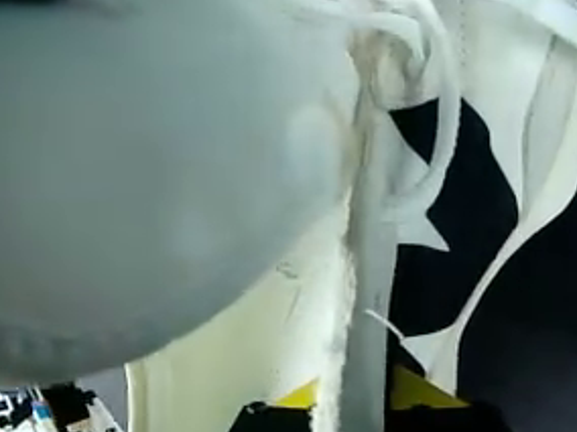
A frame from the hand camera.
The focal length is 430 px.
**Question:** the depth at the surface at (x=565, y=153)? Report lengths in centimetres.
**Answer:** 11.4 cm.

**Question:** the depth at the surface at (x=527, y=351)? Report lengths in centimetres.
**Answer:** 15.9 cm.

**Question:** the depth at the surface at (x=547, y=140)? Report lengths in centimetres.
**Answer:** 11.4 cm.

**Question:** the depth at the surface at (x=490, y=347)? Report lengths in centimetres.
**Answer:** 17.1 cm.

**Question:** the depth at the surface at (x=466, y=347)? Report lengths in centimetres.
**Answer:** 18.0 cm.

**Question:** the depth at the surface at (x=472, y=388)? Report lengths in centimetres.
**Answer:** 18.0 cm.

